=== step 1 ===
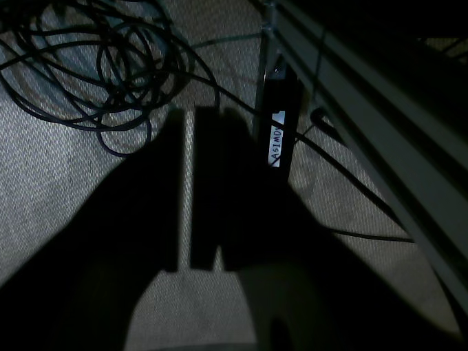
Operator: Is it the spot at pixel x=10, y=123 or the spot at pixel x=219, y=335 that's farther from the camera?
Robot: The spot at pixel x=219, y=335
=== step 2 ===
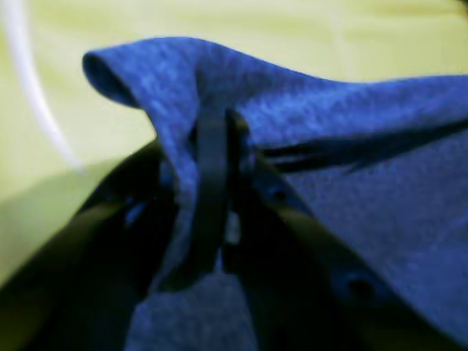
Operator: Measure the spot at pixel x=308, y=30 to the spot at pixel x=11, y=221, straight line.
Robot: 240 mm
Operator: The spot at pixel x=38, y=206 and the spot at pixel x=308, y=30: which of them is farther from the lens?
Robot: The spot at pixel x=308, y=30
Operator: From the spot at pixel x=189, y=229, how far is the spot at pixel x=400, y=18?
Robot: 339 mm
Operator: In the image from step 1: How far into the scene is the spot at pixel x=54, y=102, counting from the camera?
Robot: 697 mm
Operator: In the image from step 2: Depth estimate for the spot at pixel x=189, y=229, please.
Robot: 96 mm
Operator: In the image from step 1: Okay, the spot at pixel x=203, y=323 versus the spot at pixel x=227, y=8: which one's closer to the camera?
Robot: The spot at pixel x=227, y=8
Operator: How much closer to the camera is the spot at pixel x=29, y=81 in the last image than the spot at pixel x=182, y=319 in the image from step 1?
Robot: 955 mm
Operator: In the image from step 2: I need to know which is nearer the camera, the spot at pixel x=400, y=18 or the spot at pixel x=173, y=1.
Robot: The spot at pixel x=173, y=1
